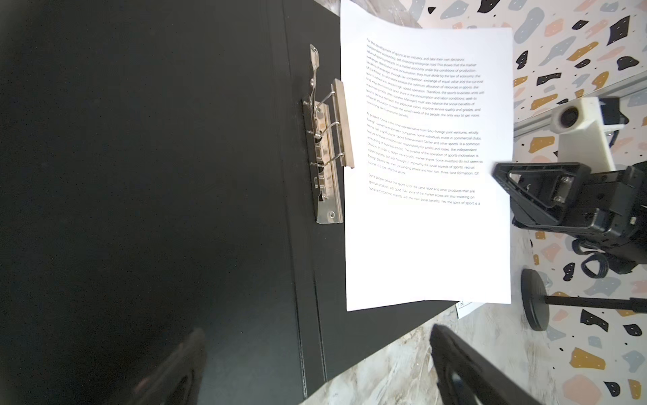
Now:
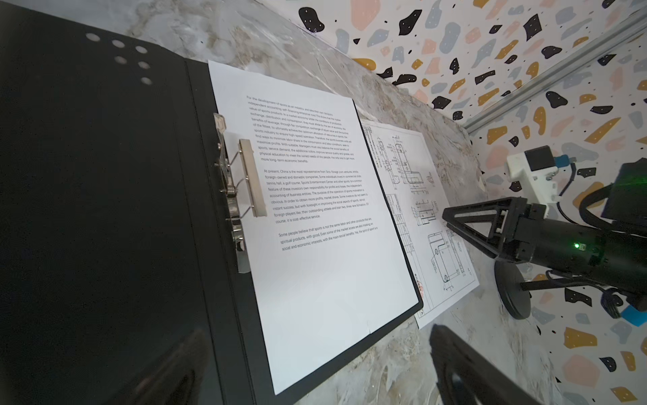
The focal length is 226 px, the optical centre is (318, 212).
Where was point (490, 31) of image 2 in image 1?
[574, 27]
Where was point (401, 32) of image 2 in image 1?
[481, 9]
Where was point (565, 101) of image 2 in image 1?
[624, 121]
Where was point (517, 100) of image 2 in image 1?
hidden
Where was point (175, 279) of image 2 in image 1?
[262, 214]
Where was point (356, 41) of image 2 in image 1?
[430, 9]
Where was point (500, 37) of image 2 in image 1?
[582, 35]
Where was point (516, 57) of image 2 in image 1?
[588, 62]
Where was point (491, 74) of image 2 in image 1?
[556, 77]
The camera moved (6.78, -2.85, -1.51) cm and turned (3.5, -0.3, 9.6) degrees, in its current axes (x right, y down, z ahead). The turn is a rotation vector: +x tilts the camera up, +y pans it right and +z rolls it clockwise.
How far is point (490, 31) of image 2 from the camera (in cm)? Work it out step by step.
Match in image 1: (574, 27)
Lens distortion: small, but non-square pixels can throw off triangulation
Estimated depth ≈ 43.2 cm
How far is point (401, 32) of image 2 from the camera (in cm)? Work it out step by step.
Match in image 1: (481, 9)
Lens distortion: small, but non-square pixels can throw off triangulation
Estimated depth ≈ 41.2 cm
